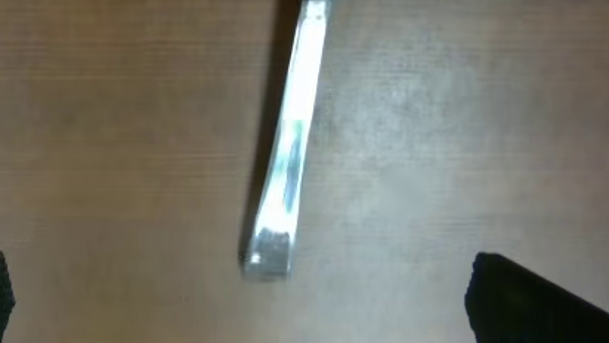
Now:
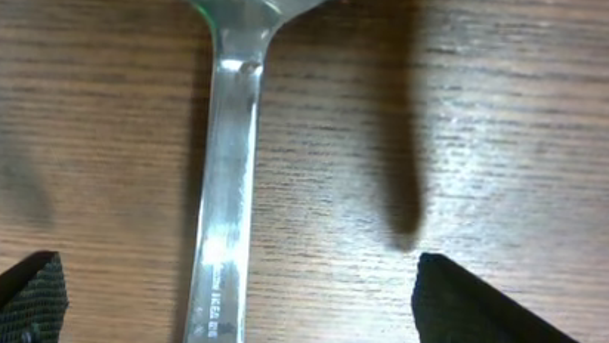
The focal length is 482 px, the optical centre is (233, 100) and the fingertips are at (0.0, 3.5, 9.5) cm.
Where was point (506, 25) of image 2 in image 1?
out of view
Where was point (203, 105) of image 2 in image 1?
[281, 46]
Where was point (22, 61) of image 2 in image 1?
[162, 24]
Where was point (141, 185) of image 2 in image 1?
[232, 105]
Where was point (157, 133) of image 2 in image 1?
[246, 67]
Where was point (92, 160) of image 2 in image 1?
[199, 90]
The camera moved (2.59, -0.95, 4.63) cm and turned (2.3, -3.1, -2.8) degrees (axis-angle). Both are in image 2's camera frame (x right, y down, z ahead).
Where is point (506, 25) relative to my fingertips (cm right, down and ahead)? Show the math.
Same point in image 1: out of view, so can't triangulate
Depth: about 7.6 cm
Right of the camera = (x - centre x) * depth / focal length = (506 - 233) * 7.6 / 482 = 4.3 cm
Down from the camera = (y - centre y) * depth / focal length = (25 - 100) * 7.6 / 482 = -1.2 cm
Offset = (right, down, depth) - fingertips = (4.3, -1.2, 7.6) - (0.0, 3.5, 9.5) = (4.3, -4.7, -1.9) cm
Is that point where the fingertips would close? no
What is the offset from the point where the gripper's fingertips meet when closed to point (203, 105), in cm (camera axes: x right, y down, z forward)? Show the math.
Same point in image 1: (281, 46)
Lens distortion: small
With the camera's turn undone = (281, 46) rotated by (-2.3, 3.1, 2.8) degrees = (309, 68)
Shift in x = 309 - 203 = 106 px
Pixels from centre = 309 - 233 = 76 px
Depth = (focal length * move right - pixels from centre * move ahead) / shift = (482 * 2.59 - 76 * 4.63) / 106 = (1248.38 - 351.88) / 106 = 896.5 / 106 = 8.5 cm
Right of the camera = (x - centre x) * depth / focal length = (203 - 233) * 8.5 / 482 = -0.5 cm
Down from the camera = (y - centre y) * depth / focal length = (105 - 100) * 8.5 / 482 = 0.1 cm
Offset = (right, down, depth) - fingertips = (-0.5, 0.1, 8.5) - (0.0, 3.5, 9.5) = (-0.5, -3.4, -1.0) cm
Is that point where the fingertips would close? no
